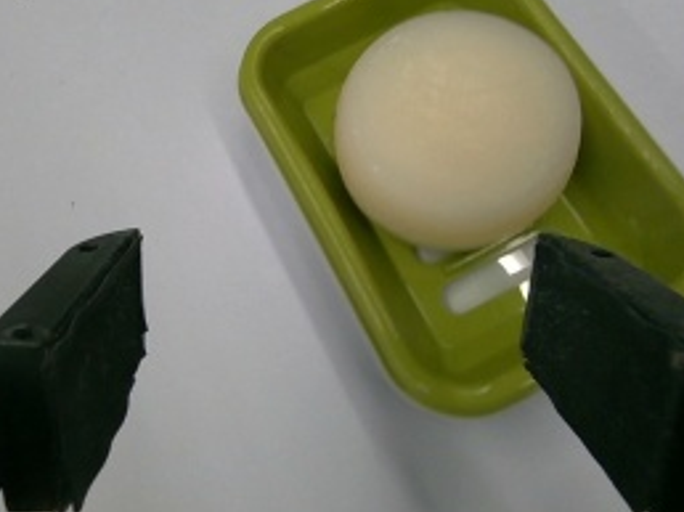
Operator: Do you know how wide the round cream soap at x=454, y=128 is?
Robot: 6.3 centimeters.
Operator: What is the true 3D distance from the green soap dish at x=292, y=75 to the round cream soap at x=454, y=128?
Robot: 6.3 centimeters.
Operator: Of the green soap dish at x=292, y=75 and the round cream soap at x=454, y=128, which is a longer way from the camera?
Robot: The green soap dish.
